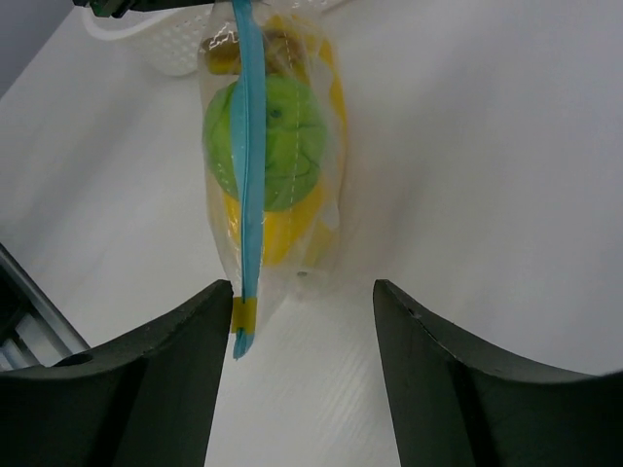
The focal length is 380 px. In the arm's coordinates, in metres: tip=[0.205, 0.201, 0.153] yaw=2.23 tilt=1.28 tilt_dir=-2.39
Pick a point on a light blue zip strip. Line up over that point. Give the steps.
Light blue zip strip: at (254, 131)
Going straight down, the gripper lands at: (366, 336)
Gap right in the image ≈ -0.011 m
Gap up in the image ≈ 0.056 m
Image right, in the arm's axes = (cos(yaw), sin(yaw)) = (cos(2.23), sin(2.23)) = (-0.612, 0.790)
Image up, in the arm's axes = (-sin(yaw), cos(yaw)) = (-0.790, -0.612)
Move = gap right * image right + gap up * image up = -0.011 * (-0.612, 0.790) + 0.056 * (-0.790, -0.612) = (-0.038, -0.043) m
New position = tip + move = (0.205, 0.201) + (-0.038, -0.043) = (0.167, 0.158) m
Distance to move = sqrt((-0.038)^2 + (-0.043)^2) = 0.057 m
Lined up already (within 0.02 m)? 0.057 >= 0.02, so no
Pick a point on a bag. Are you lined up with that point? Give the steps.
Bag: at (260, 160)
Going straight down, the gripper lands at: (366, 336)
Gap right in the image ≈ -0.010 m
Gap up in the image ≈ 0.047 m
Image right, in the arm's axes = (cos(yaw), sin(yaw)) = (cos(2.23), sin(2.23)) = (-0.612, 0.790)
Image up, in the arm's axes = (-sin(yaw), cos(yaw)) = (-0.790, -0.612)
Move = gap right * image right + gap up * image up = -0.010 * (-0.612, 0.790) + 0.047 * (-0.790, -0.612) = (-0.031, -0.037) m
New position = tip + move = (0.205, 0.201) + (-0.031, -0.037) = (0.174, 0.164) m
Distance to move = sqrt((-0.031)^2 + (-0.037)^2) = 0.048 m
Lined up (within 0.02 m)? 0.048 >= 0.02, so no
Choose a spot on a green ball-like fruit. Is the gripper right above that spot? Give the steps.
Green ball-like fruit: at (295, 122)
Going straight down, the gripper lands at: (366, 336)
Gap right in the image ≈ -0.006 m
Gap up in the image ≈ 0.083 m
Image right, in the arm's axes = (cos(yaw), sin(yaw)) = (cos(2.23), sin(2.23)) = (-0.612, 0.790)
Image up, in the arm's axes = (-sin(yaw), cos(yaw)) = (-0.790, -0.612)
Move = gap right * image right + gap up * image up = -0.006 * (-0.612, 0.790) + 0.083 * (-0.790, -0.612) = (-0.062, -0.056) m
New position = tip + move = (0.205, 0.201) + (-0.062, -0.056) = (0.143, 0.145) m
Distance to move = sqrt((-0.062)^2 + (-0.056)^2) = 0.084 m
Lined up (within 0.02 m)? 0.084 >= 0.02, so no
